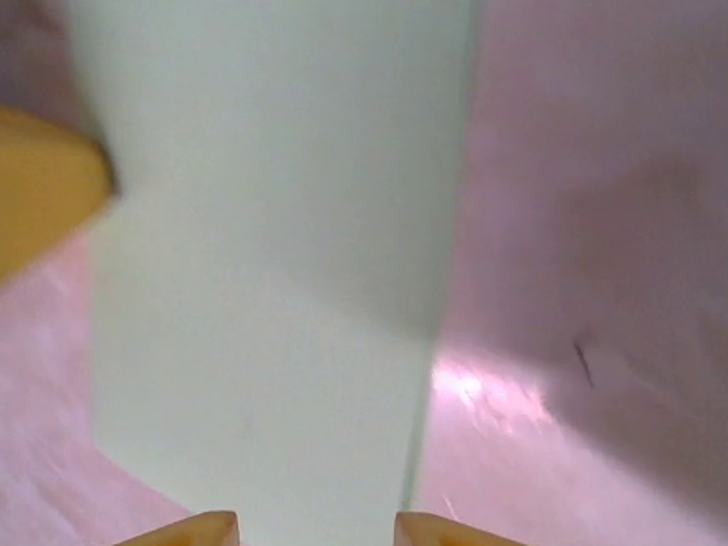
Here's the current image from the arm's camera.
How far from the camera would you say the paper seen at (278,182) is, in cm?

The paper seen at (278,182) sits about 12.7 cm away.

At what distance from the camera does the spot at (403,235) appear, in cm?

Around 11.5 cm.

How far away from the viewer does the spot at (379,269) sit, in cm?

Depth: 11.9 cm.

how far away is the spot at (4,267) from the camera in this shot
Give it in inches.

Roughly 5.3 in.

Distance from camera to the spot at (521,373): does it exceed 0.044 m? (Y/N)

Y.

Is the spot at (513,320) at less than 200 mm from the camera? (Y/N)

Y.

